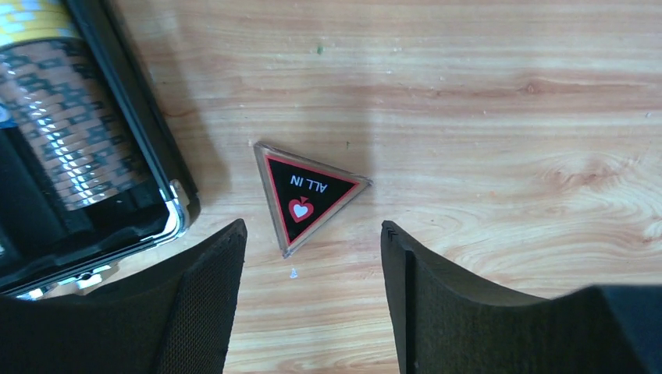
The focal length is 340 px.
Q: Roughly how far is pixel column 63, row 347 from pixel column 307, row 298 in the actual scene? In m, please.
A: roughly 0.178 m
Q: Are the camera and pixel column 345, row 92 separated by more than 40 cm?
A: Nope
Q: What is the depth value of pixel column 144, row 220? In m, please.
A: 0.166 m from the camera.
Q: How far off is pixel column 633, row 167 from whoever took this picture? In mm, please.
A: That's 207 mm.
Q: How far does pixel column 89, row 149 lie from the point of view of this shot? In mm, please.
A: Around 146 mm.
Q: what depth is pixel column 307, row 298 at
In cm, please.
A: Around 21.8 cm.
